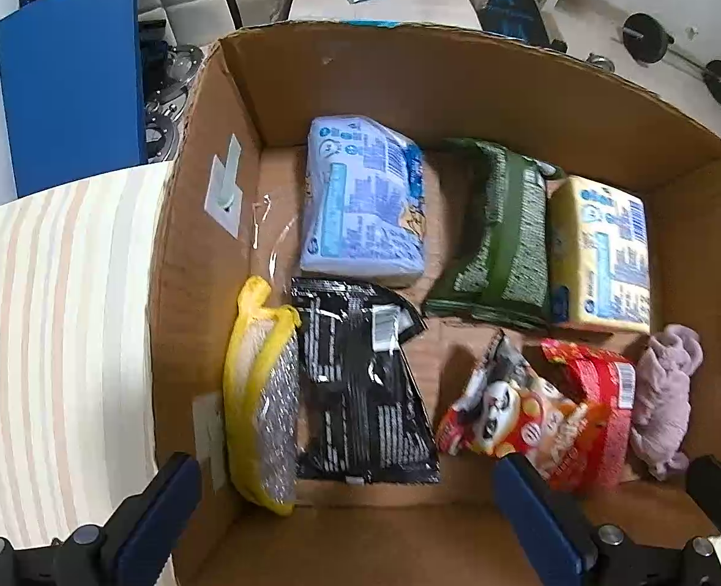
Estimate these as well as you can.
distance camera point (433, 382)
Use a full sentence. Point (433, 382) has a depth from the camera of 207 millimeters.
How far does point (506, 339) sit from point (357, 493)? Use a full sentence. The Euclidean distance from point (357, 493) to point (506, 339) measures 118 millimeters.
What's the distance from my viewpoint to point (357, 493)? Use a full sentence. From the look of it, point (357, 493) is 191 millimeters from the camera.
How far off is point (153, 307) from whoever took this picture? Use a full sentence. The camera sees point (153, 307) at a depth of 113 millimeters.
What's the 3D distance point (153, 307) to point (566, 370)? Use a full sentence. Measured point to point, point (153, 307) and point (566, 370) are 203 millimeters apart.
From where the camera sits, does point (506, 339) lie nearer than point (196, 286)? no
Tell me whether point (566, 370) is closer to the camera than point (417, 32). no
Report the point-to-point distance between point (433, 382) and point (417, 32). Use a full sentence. Going straight from point (433, 382) to point (417, 32) covers 182 millimeters.
